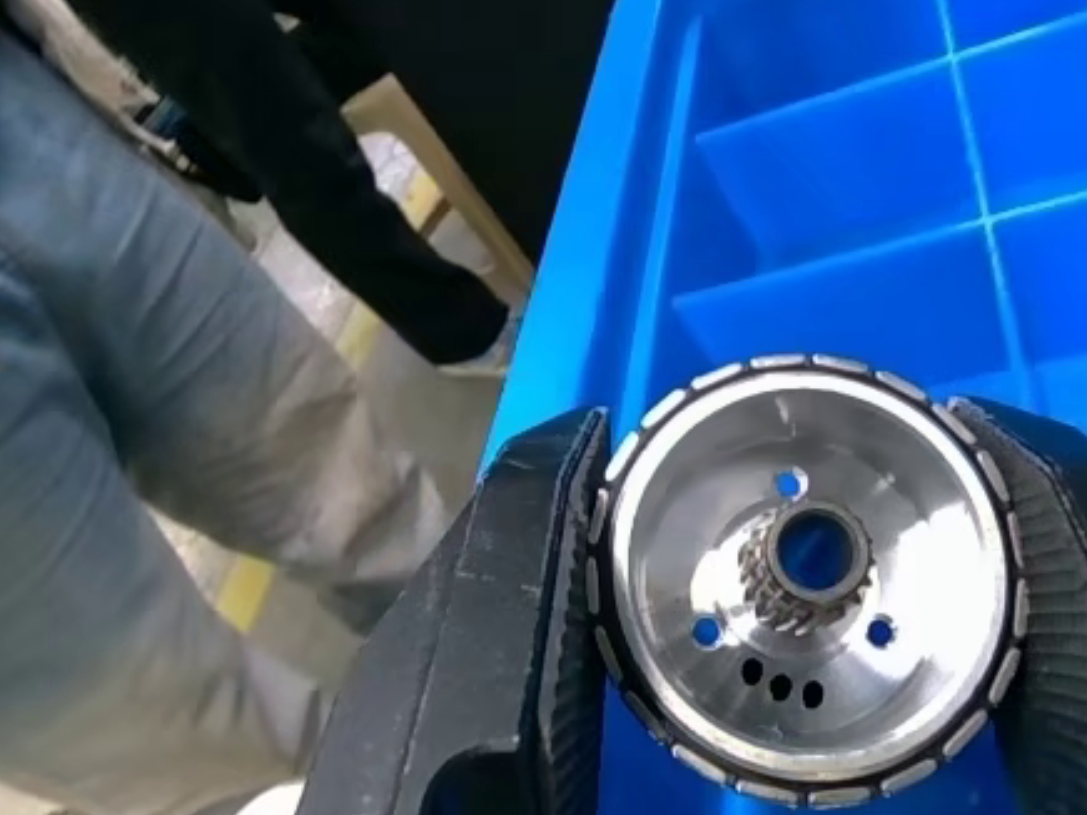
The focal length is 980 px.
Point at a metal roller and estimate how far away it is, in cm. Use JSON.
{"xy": [806, 586], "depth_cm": 8.7}
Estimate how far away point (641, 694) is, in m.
0.082
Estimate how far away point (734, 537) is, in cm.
9.1
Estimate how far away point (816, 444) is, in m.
0.093
